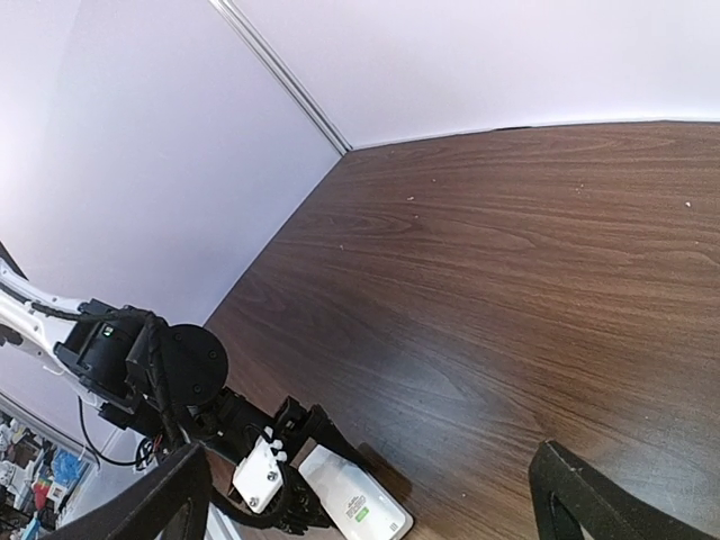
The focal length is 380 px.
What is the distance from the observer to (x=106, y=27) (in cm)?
58.6

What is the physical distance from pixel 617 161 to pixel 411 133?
47.8 cm

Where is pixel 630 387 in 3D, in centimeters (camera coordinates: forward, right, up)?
(23.9, 20.7, -9.4)

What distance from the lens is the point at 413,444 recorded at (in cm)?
32.6

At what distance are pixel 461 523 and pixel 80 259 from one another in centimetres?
81.2

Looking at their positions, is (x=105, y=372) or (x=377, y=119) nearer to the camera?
(x=105, y=372)

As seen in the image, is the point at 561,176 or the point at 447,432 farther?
the point at 561,176

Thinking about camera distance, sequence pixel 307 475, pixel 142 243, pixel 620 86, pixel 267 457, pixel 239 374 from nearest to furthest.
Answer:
pixel 267 457 < pixel 307 475 < pixel 620 86 < pixel 239 374 < pixel 142 243

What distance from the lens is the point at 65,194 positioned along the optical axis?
1.996ft

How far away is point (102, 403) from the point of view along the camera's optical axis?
0.488 meters

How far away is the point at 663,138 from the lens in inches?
14.18

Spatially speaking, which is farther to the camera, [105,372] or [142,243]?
[142,243]

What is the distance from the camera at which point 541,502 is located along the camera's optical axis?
0.265 feet

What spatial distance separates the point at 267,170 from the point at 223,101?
0.659ft

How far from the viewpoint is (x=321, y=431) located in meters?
0.290

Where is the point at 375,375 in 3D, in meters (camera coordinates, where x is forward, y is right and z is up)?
(0.411, 0.011, -0.118)

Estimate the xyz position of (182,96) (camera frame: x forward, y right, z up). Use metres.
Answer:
(0.732, -0.410, 0.385)

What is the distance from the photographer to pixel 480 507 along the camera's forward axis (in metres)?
0.250

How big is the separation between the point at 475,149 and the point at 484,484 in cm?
50.8

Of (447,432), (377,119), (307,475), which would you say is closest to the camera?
(447,432)

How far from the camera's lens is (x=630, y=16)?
1.056ft

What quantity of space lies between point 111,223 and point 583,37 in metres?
0.904

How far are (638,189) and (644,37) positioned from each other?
208 millimetres
